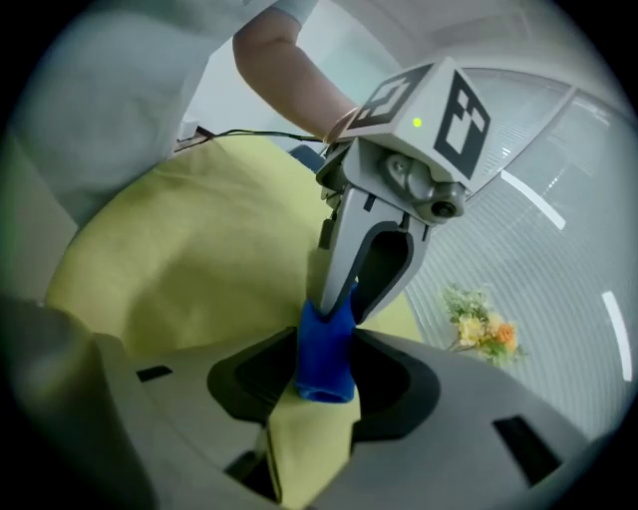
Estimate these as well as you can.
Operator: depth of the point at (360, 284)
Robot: The point at (360, 284) sits 150 mm from the camera.
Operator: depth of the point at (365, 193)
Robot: The point at (365, 193) sits 104 mm from the camera.
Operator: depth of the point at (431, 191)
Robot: The point at (431, 191) sits 100 mm from the camera.
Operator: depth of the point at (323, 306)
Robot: The point at (323, 306) sits 118 mm from the camera.
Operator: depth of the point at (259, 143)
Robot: The point at (259, 143) sits 330 mm from the camera.
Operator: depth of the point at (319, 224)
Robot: The point at (319, 224) sits 288 mm from the camera.
